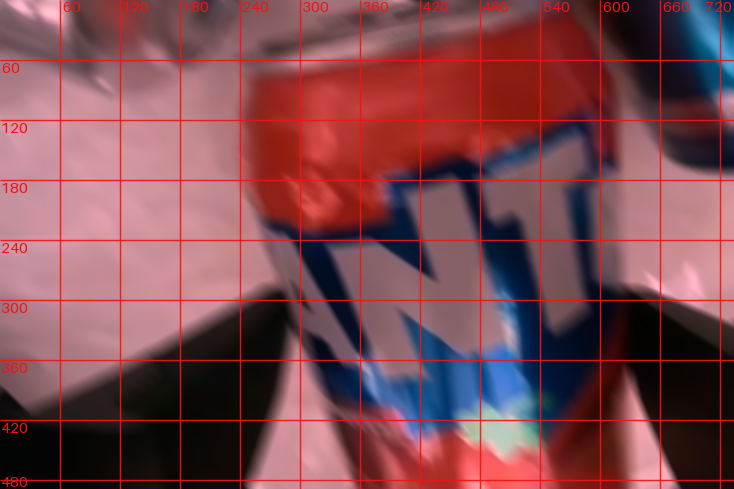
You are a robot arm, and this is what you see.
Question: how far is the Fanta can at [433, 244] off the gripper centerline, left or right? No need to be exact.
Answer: 5 millimeters left

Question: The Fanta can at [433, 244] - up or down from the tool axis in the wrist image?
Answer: up

